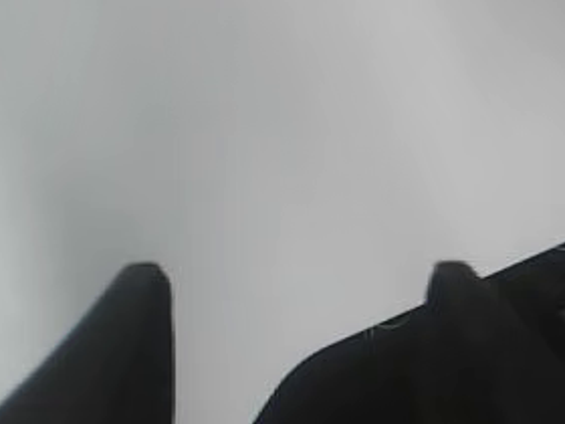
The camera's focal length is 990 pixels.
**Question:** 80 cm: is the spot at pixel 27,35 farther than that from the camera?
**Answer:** No

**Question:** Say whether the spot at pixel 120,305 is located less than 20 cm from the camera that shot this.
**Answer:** Yes

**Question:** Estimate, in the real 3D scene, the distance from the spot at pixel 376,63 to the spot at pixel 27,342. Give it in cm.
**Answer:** Approximately 17.6 cm

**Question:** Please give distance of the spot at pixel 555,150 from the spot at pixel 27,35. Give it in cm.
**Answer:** Approximately 22.5 cm

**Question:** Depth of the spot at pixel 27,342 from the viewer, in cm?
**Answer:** Approximately 39.2 cm

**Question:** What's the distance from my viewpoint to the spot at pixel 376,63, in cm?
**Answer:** Approximately 40.8 cm

